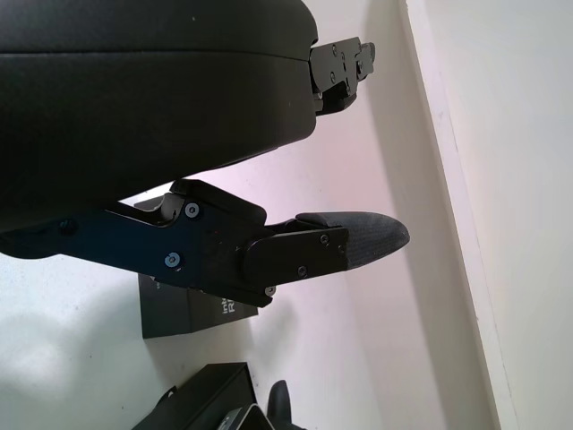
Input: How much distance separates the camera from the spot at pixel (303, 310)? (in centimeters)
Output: It's about 38.4 centimeters away.
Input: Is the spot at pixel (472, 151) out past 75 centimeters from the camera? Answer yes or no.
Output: No.
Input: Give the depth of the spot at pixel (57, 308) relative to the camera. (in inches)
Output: Maybe 6.3 inches.
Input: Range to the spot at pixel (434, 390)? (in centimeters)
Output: It's roughly 49.4 centimeters from the lens.
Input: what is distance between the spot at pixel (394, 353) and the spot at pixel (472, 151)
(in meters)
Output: About 0.301 meters.
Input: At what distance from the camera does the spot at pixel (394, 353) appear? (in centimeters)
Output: Estimated at 50.6 centimeters.
